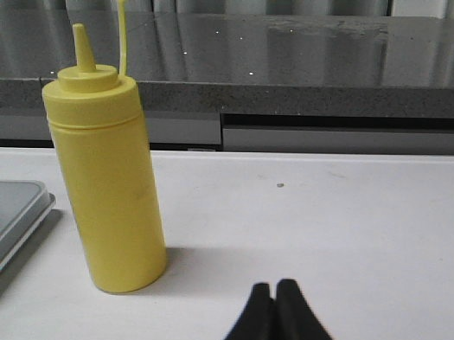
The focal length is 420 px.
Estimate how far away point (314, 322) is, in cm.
9.1
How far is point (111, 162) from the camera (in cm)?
29.0
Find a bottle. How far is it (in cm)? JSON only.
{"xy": [92, 105], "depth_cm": 27.0}
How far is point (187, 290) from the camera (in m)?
0.350
